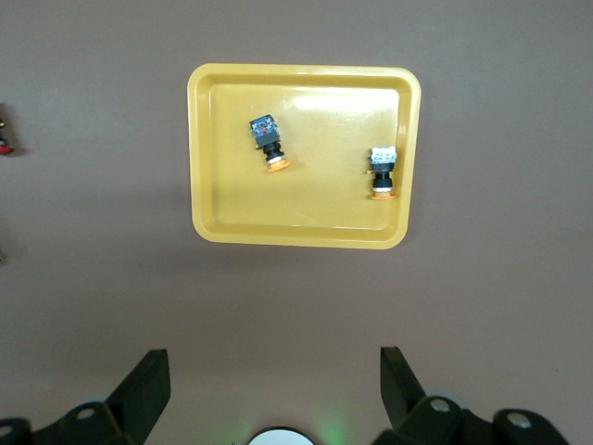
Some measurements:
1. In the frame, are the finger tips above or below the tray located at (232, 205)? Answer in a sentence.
The finger tips appear below the tray located at (232, 205) in the frame.
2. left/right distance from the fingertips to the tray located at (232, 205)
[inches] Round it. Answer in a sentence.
The arm's lateral step to align the jaws with the tray located at (232, 205) is 4 in to the left.
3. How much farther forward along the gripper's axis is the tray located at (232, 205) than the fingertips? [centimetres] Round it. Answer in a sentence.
Depth-wise, along the approach, the tray located at (232, 205) lies in front of the fingers by 43 cm.
